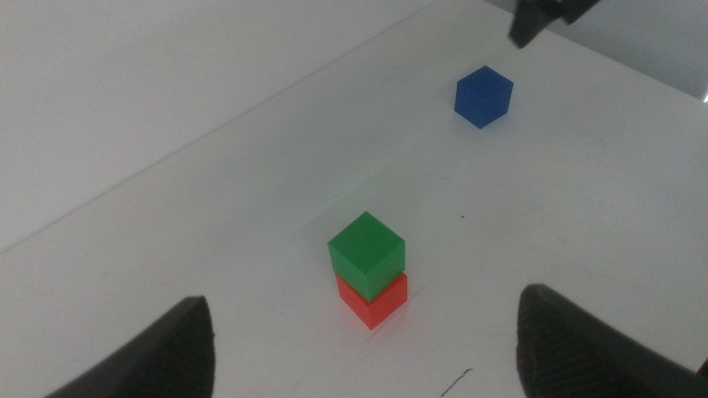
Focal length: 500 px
> how wide would u say the blue cube at (482, 97) is
In cm, please. Answer in JSON.
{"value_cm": 7.6}
> Let's figure out how wide the green cube at (367, 248) is. In cm, please. Answer in JSON.
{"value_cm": 7.0}
> Can you tell me whether the green cube at (367, 248) or the blue cube at (482, 97) is closer to the camera? Answer in JSON.
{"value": "green cube"}
> Report the point-to-point distance between the blue cube at (482, 97) and the green cube at (367, 248). In cm, please. Answer in JSON.
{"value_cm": 31.2}
